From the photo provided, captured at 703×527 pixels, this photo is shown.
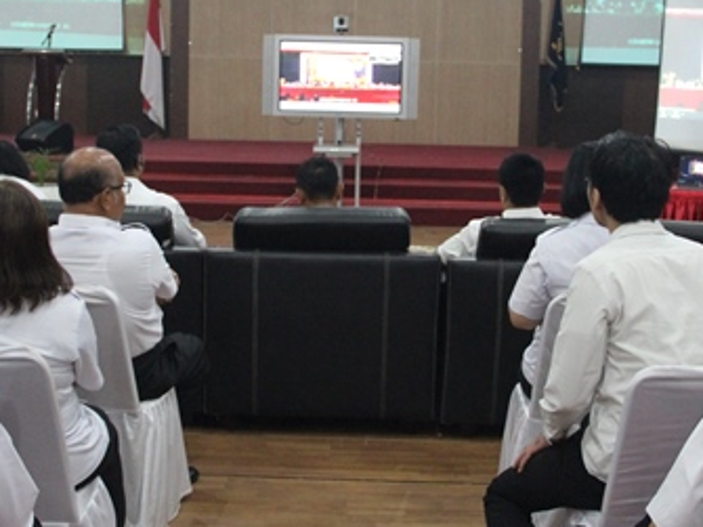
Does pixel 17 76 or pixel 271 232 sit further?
pixel 17 76

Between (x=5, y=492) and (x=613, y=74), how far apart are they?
11.1 m

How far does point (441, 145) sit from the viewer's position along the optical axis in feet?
39.8

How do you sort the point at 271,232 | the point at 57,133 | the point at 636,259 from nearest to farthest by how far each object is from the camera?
the point at 636,259
the point at 271,232
the point at 57,133

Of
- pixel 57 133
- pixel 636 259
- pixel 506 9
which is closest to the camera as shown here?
pixel 636 259

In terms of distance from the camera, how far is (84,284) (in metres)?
3.24

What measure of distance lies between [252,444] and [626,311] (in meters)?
2.13

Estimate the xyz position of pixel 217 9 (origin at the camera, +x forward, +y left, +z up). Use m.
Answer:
(11.97, 1.42, 2.69)

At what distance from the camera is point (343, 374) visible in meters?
4.24

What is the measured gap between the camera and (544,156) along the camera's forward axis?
1151 centimetres

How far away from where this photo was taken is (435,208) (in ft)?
31.8

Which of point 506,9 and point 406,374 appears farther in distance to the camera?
point 506,9

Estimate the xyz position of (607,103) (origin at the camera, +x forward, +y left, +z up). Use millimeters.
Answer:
(12176, -2754, 1717)

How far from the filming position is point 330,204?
4463 mm

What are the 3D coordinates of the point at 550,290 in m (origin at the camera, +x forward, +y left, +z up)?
(3.13, -0.55, -0.07)

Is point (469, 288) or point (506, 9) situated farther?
point (506, 9)

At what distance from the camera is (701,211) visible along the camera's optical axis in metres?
7.90

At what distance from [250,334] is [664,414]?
226 cm

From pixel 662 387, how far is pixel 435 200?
798 centimetres

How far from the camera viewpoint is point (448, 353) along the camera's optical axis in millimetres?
4214

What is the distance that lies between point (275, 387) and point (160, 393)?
0.91 metres

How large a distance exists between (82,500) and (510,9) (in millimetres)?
10052

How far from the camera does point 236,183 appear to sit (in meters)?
10.0
